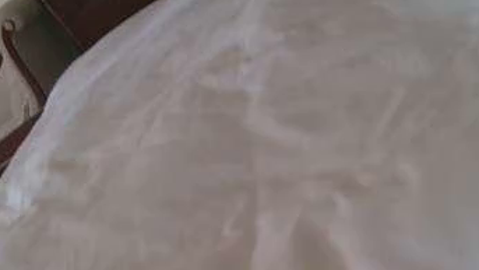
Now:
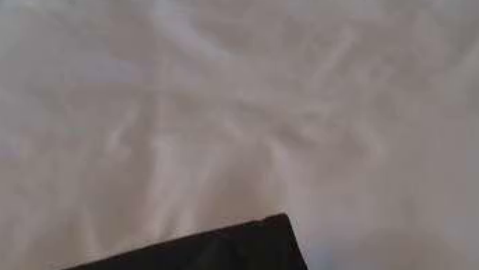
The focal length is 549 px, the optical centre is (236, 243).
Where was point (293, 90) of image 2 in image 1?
[356, 150]
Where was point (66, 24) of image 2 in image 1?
[185, 149]
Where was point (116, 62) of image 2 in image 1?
[223, 167]
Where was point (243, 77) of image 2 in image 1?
[318, 152]
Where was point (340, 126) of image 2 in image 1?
[389, 170]
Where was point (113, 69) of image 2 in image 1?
[221, 173]
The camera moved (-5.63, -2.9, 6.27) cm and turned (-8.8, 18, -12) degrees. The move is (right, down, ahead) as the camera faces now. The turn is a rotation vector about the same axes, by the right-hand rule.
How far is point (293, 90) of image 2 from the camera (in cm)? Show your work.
In image 1: (356, 150)
Lens distortion: small
Without the rotation = (356, 150) rotated by (8.8, -18, 12) degrees = (209, 73)
Disparity in x = 209 - 293 = -84 px
Pixels from centre = 209 - 236 = -27 px
Depth = (focal length × move right - pixels from centre × move ahead) / disparity = (549 × (-5.63) - (-27) × 6.27) / (-84) = (-3090.87 - (-169.29)) / (-84) = -2921.58 / (-84) = 34.8 cm
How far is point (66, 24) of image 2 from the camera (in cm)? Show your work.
In image 1: (185, 149)
Lens distortion: small
Without the rotation = (185, 149) rotated by (8.8, -18, 12) degrees = (28, 18)
Disparity in x = 28 - 66 = -38 px
Pixels from centre = 28 - 236 = -208 px
Depth = (focal length × move right - pixels from centre × move ahead) / disparity = (549 × (-5.63) - (-208) × 6.27) / (-38) = (-3090.87 - (-1304.16)) / (-38) = -1786.71 / (-38) = 47.0 cm
